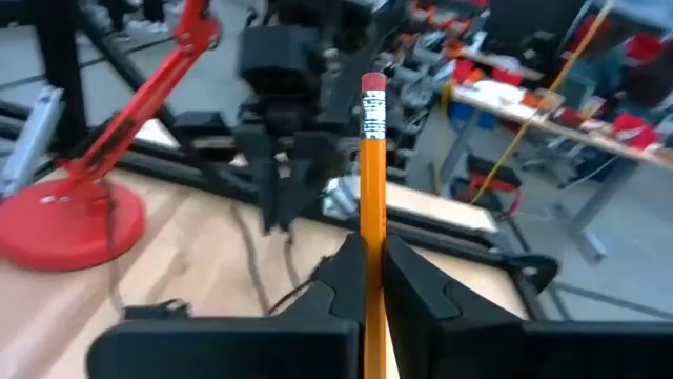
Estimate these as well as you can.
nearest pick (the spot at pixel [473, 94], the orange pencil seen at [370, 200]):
The orange pencil seen at [370, 200]
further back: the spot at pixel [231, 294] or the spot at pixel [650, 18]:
The spot at pixel [650, 18]
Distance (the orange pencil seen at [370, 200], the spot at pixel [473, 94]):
2.2 meters
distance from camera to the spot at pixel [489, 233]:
0.6 meters
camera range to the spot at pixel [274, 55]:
0.2 meters
